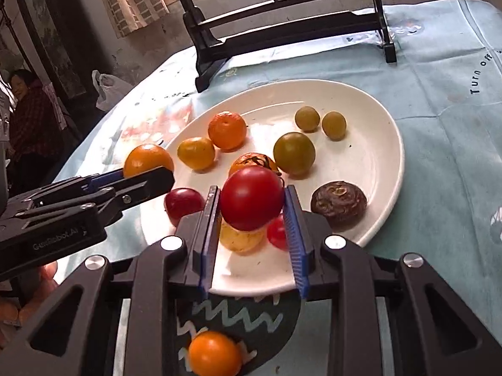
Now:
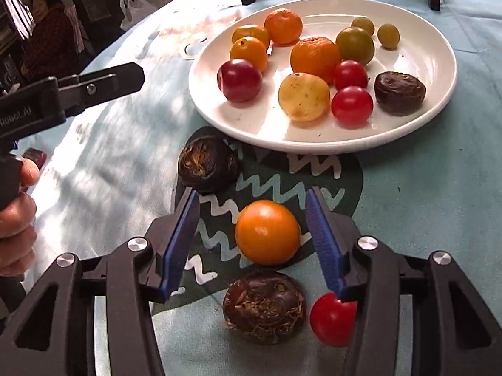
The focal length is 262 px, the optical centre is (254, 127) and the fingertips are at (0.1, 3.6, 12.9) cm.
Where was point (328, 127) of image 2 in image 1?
[268, 251]
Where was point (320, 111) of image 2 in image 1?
[256, 241]
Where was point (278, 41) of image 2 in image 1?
[223, 147]
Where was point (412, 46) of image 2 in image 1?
[358, 135]
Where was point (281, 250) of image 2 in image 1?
[226, 371]
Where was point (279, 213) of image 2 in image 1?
[221, 345]
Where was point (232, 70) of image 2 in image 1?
[176, 202]
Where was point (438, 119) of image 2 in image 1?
[385, 224]
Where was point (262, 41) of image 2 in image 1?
[206, 153]
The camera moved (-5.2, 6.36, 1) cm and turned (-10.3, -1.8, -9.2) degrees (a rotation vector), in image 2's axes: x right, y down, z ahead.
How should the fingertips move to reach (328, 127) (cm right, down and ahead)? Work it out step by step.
Match in image 1: (268, 251)
Lens distortion: too large to triangulate
Depth ~ 19.1 cm
Right of the camera = (x - centre x) * depth / focal length = (328 - 254) * 19.1 / 262 = 5.4 cm
Down from the camera = (y - centre y) * depth / focal length = (127 - 127) * 19.1 / 262 = 0.0 cm
Offset = (right, down, depth) - fingertips = (5.4, 0.0, 19.1) - (0.1, 3.6, 12.9) = (5.3, -3.6, 6.2) cm
Between the fingers? no
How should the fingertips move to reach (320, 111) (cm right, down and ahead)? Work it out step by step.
Match in image 1: (256, 241)
Lens distortion: too large to triangulate
Depth ~ 18.5 cm
Right of the camera ~ 4.8 cm
Down from the camera ~ -1.2 cm
Offset = (right, down, depth) - fingertips = (4.8, -1.2, 18.5) - (0.1, 3.6, 12.9) = (4.7, -4.8, 5.6) cm
Between the fingers? no
